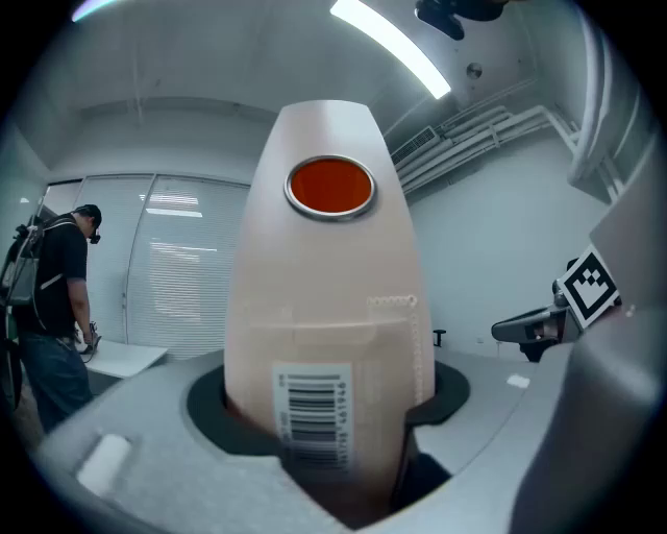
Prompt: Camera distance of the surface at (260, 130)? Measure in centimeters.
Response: 163.0 centimeters.

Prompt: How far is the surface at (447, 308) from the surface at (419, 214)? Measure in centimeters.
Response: 163.0 centimeters.

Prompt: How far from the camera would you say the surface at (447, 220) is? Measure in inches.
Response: 82.5 inches.

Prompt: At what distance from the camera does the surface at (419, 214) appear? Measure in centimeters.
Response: 251.6 centimeters.

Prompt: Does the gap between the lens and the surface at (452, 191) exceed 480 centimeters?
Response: No.

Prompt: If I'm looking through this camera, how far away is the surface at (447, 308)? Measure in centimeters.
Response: 194.8 centimeters.

